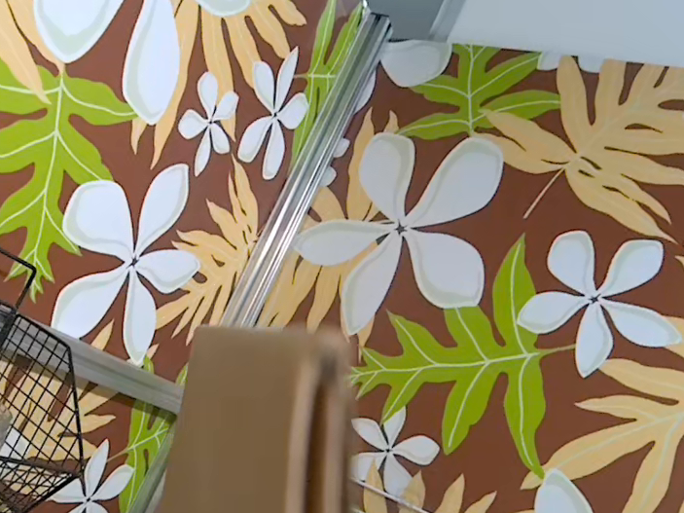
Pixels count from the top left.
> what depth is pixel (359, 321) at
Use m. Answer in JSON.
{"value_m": 0.809}
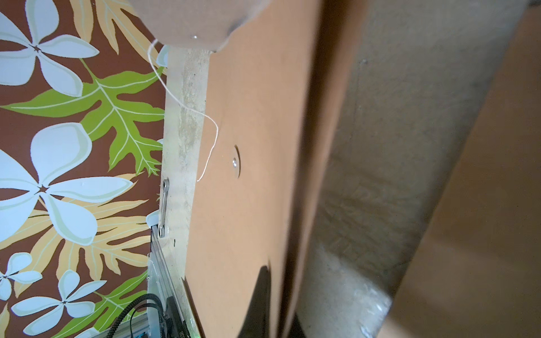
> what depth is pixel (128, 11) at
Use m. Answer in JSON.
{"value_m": 0.359}
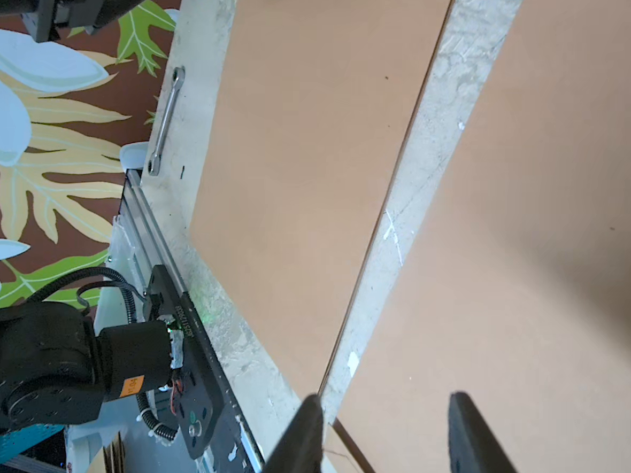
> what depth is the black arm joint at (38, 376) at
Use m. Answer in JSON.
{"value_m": 0.333}
